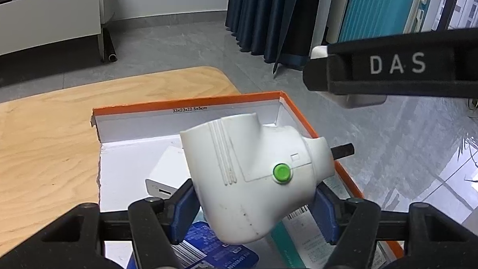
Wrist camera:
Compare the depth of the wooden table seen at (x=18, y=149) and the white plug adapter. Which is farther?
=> wooden table
